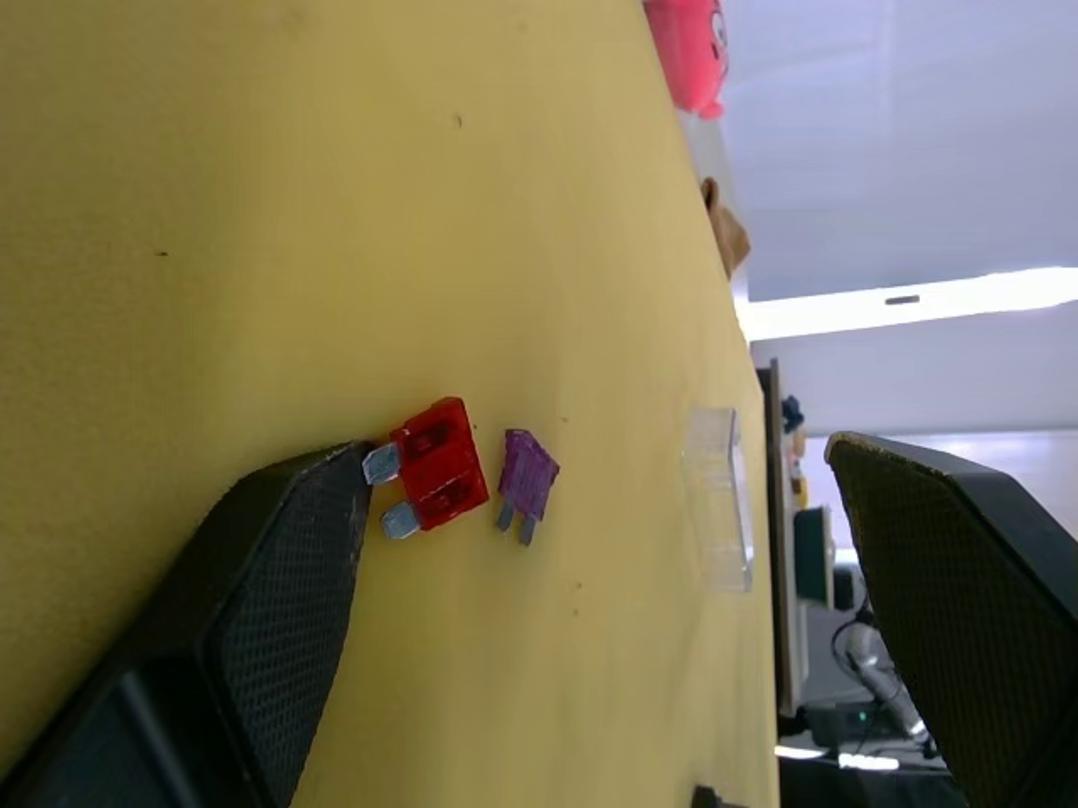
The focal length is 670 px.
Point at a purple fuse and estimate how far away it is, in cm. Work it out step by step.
Location: (526, 477)
Endpoints: (520, 542), (534, 437)
Apparent span = √((534 - 520)² + (542 - 437)²) = 106 px
Real span ≈ 2.4 cm
Depth = focal length × real span / apparent span = 670 × 2.4 / 106 = 15.2 cm
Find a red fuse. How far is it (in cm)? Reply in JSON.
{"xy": [433, 467], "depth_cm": 10.8}
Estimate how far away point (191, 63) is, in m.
0.085
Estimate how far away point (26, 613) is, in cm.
6.1
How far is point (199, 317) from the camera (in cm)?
8.1
